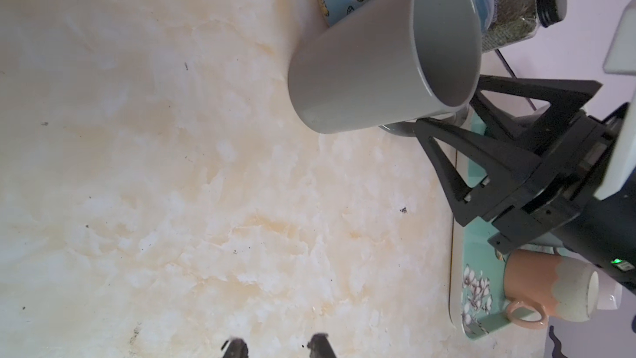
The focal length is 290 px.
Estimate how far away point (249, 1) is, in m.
0.226
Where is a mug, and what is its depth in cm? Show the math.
Location: (388, 67)
Edges: (356, 10), (428, 116)
Span in pixels = √((428 − 356)² + (116 − 10)²) = 128 px
True span ≈ 7.8 cm
Depth = focal length × true span ÷ span in pixels = 290 × 7.8 ÷ 128 = 17.7 cm
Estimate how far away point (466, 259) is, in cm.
41.3
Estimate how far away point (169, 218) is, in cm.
19.7
